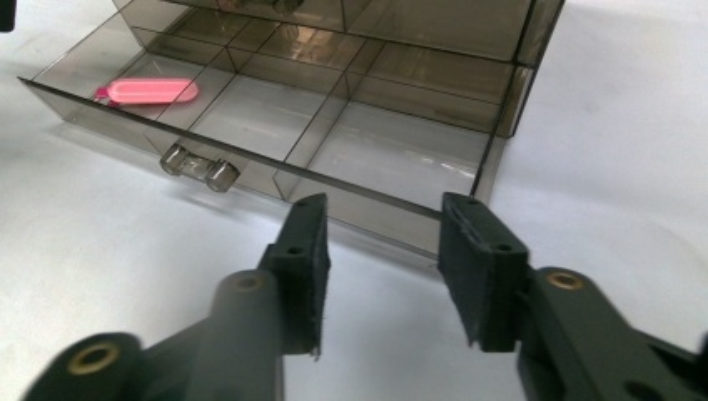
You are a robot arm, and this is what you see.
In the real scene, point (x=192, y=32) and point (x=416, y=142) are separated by 14.1 cm, point to point.
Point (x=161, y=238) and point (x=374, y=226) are 9.1 cm apart.
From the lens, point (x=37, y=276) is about 14.9 cm away.
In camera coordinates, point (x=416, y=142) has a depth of 17.0 cm.
